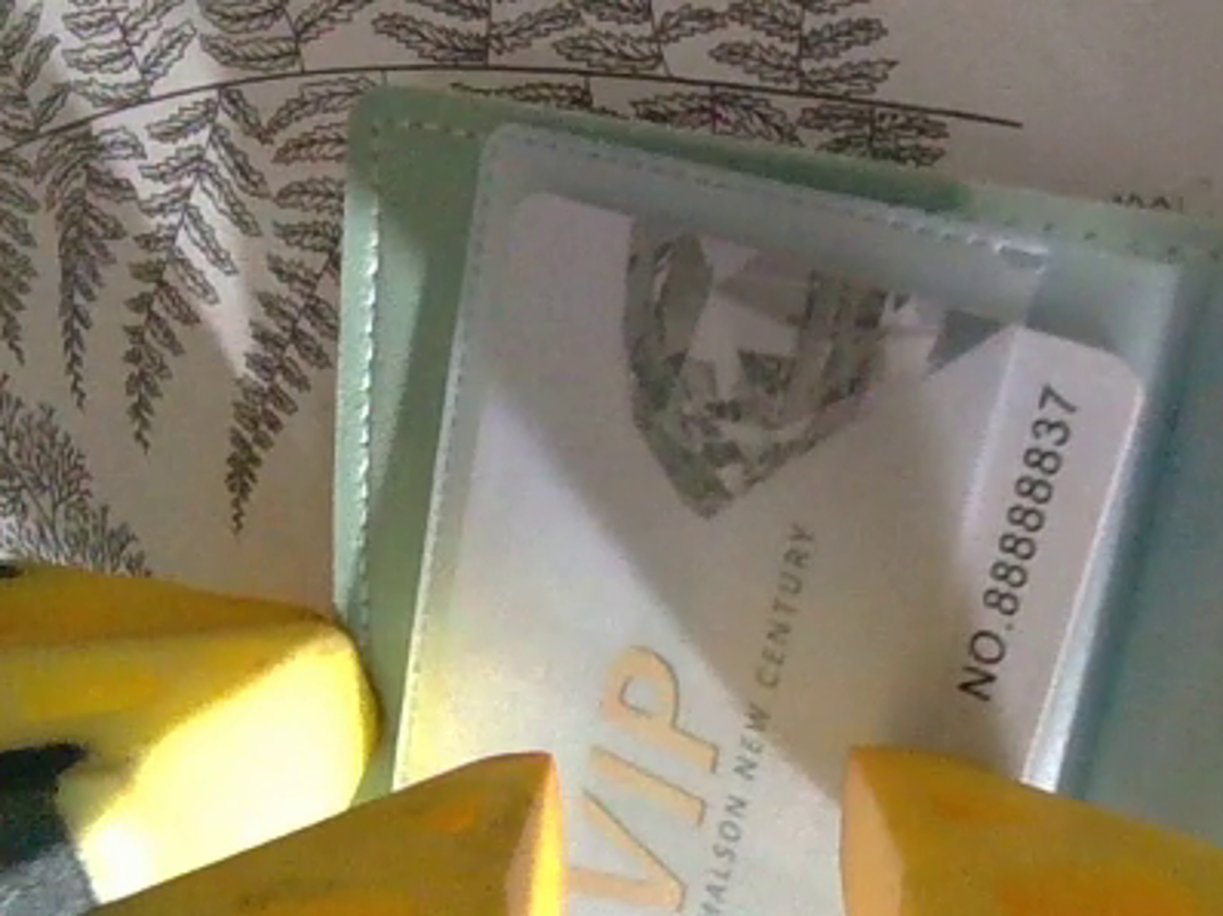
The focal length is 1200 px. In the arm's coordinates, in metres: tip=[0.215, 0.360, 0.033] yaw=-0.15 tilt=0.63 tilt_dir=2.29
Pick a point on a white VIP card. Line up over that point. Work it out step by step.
White VIP card: pixel (772, 508)
Spot straight below the gripper: (747, 777)
Offset right in the picture ≈ 0.003 m
Offset up in the picture ≈ 0.024 m
Picture right, in the arm's axes = (cos(yaw), sin(yaw)) = (cos(-0.15), sin(-0.15)) = (0.989, -0.149)
Picture up, in the arm's axes = (-sin(yaw), cos(yaw)) = (0.149, 0.989)
Move = offset right × picture right + offset up × picture up = 0.003 × (0.989, -0.149) + 0.024 × (0.149, 0.989) = (0.007, 0.023) m
New position = tip + move = (0.215, 0.360) + (0.007, 0.023) = (0.222, 0.383) m
Length of the move = √(0.007² + 0.023²) = 0.024 m
Lined up already (within 0.02 m)? 0.024 ≥ 0.02, so no
